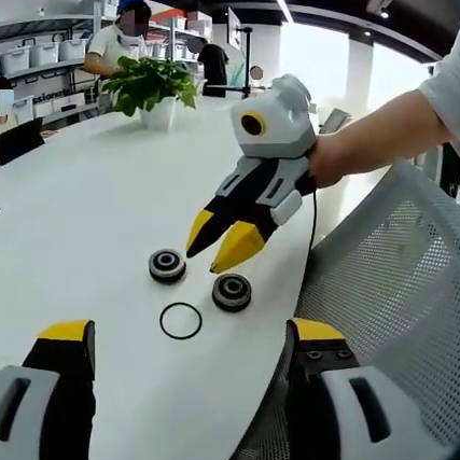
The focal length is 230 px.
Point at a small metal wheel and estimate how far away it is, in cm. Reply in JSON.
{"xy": [231, 288], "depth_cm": 23.6}
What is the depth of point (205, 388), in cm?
16.2
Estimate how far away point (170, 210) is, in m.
0.379
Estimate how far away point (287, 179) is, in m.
0.190
